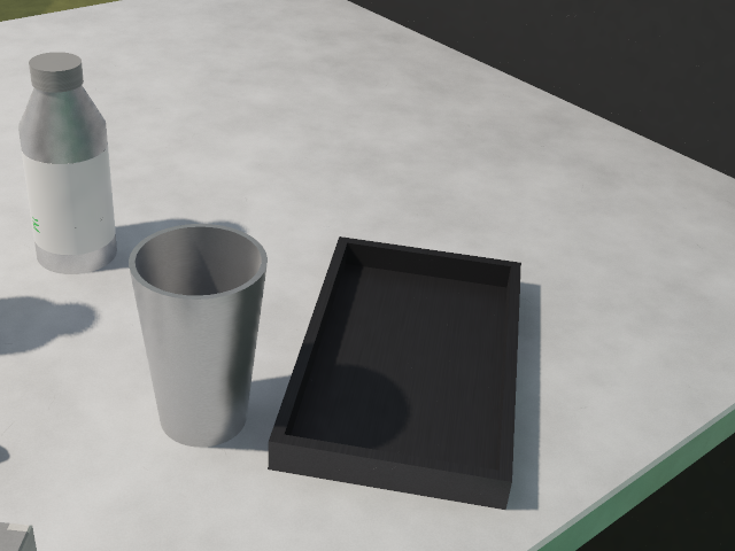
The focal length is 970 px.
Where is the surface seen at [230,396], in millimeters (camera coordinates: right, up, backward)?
(-69, -61, -485)

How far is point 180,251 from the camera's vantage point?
1.610ft

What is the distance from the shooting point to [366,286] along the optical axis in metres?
0.628

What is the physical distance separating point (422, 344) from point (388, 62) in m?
0.454

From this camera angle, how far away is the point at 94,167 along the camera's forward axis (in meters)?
0.589

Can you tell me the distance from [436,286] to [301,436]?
16.8cm

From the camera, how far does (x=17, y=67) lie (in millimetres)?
886

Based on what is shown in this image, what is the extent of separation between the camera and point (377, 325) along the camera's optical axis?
1.949 feet

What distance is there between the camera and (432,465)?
1.558ft

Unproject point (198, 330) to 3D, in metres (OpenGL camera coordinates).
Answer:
(-0.079, -0.025, -0.448)

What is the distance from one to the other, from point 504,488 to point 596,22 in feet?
1.710

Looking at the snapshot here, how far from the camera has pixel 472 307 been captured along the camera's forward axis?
0.618 m

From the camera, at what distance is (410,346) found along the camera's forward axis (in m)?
0.579

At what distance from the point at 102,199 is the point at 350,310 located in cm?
17.1

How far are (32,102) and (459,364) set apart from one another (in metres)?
0.296

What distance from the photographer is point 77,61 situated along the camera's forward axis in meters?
0.569

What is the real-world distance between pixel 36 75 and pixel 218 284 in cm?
17.5

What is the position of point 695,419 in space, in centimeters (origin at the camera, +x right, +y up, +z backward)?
(18.5, -8.1, -54.8)
